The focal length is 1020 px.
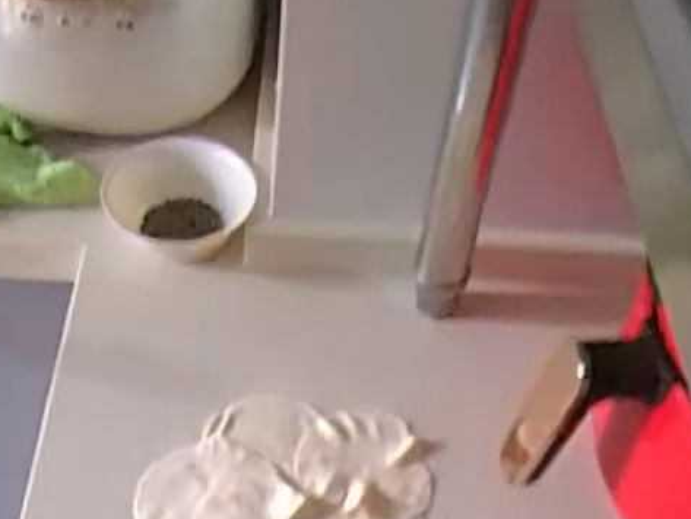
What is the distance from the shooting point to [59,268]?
76.8 centimetres

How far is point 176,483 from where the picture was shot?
639 millimetres

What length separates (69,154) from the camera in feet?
2.613

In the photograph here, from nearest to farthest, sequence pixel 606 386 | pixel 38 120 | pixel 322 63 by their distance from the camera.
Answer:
pixel 606 386
pixel 322 63
pixel 38 120

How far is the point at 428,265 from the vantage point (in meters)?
0.727

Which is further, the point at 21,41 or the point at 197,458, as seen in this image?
the point at 21,41

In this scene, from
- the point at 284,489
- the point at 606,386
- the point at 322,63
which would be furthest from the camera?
the point at 322,63

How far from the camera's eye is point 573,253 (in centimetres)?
74.6

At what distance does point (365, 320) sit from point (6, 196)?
0.295 metres

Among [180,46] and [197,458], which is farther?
[180,46]

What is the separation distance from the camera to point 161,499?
631 mm

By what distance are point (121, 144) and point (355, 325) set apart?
243 millimetres

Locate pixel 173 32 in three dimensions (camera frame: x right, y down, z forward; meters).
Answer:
(-0.130, -0.171, 0.759)

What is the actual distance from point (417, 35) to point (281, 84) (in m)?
0.136

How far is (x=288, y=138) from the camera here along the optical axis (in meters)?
0.808

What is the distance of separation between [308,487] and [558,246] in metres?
0.255

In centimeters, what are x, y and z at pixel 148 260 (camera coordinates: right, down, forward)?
(-14.5, 0.1, 74.5)

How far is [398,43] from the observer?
679 millimetres

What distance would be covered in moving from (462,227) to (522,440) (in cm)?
14.6

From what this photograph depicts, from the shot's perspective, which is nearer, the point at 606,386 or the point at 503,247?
the point at 606,386

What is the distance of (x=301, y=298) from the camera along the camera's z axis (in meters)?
0.747

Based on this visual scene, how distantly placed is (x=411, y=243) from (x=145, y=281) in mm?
198

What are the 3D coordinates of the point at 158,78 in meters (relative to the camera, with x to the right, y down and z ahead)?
(-0.146, -0.141, 0.786)
